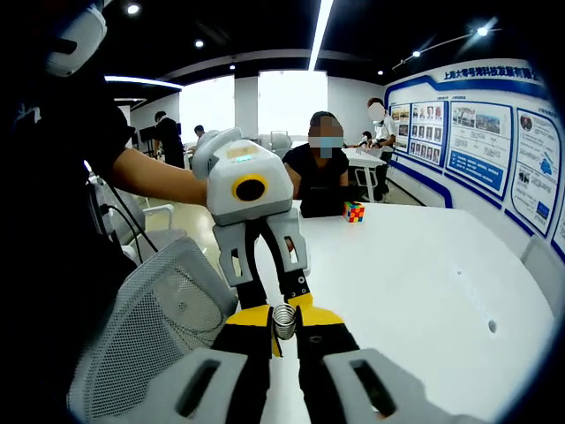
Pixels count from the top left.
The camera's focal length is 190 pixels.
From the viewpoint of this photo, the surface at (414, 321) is 26 cm away.
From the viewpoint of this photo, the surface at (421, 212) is 70 cm away.
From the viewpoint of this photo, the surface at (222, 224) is 17 cm away.
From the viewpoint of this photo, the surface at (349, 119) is 395 cm away.
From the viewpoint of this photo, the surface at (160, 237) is 119 cm away.
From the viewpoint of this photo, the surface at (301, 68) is 346 cm away.
